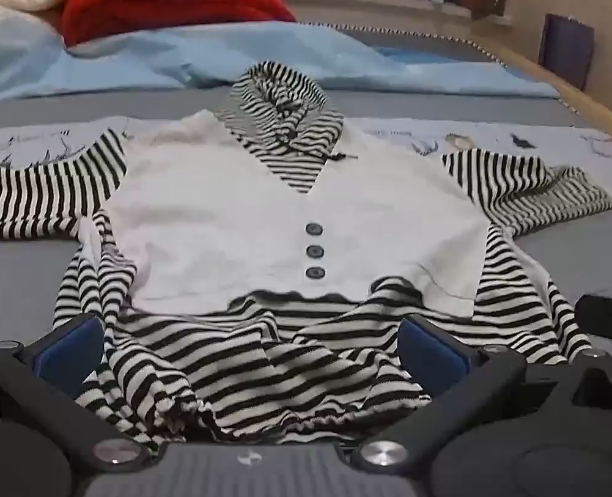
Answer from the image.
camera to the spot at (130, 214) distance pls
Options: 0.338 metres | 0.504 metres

0.504 metres

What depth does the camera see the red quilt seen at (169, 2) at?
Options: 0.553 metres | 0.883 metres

0.883 metres

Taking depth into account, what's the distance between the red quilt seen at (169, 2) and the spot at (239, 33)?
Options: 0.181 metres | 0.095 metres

0.181 metres

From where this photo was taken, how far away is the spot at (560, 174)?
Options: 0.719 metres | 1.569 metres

0.719 metres

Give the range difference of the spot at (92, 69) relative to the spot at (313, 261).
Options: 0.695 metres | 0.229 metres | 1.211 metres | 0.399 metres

0.399 metres

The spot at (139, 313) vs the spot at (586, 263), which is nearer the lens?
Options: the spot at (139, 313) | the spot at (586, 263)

the spot at (139, 313)

